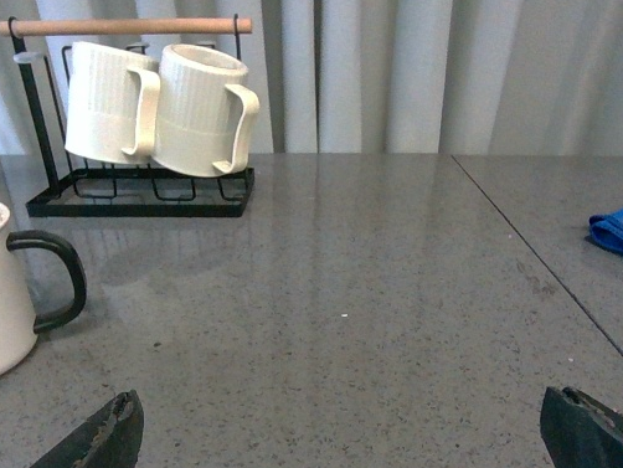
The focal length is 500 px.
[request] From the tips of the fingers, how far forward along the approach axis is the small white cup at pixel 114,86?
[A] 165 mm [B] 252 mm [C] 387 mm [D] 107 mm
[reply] [C] 387 mm
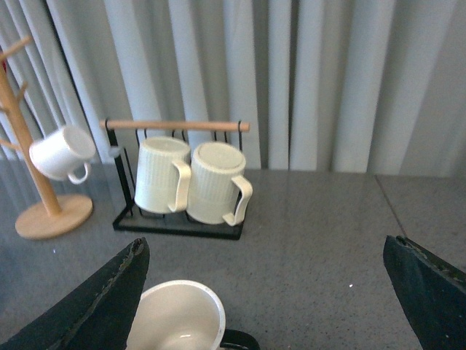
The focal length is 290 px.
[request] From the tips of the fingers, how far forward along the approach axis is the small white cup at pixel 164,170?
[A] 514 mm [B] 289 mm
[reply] [B] 289 mm
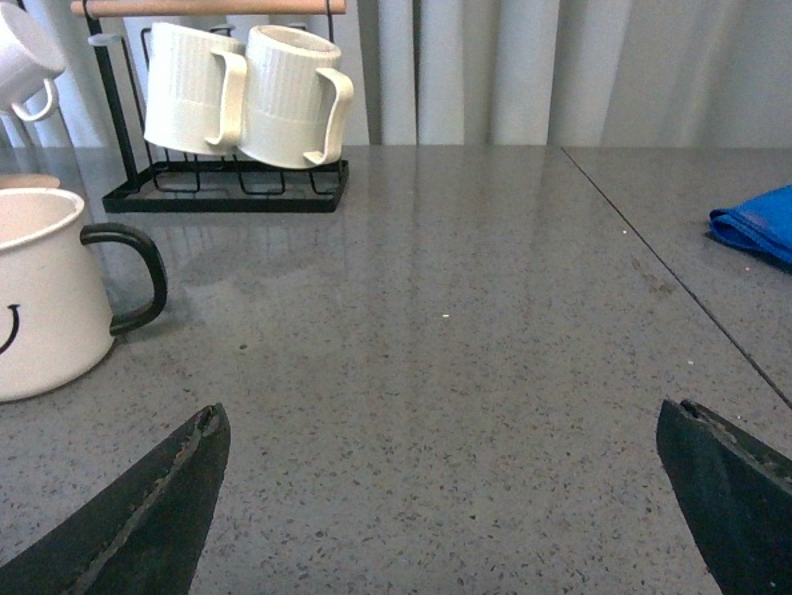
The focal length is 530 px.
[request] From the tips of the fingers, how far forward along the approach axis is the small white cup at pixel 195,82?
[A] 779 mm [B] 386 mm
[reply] [B] 386 mm
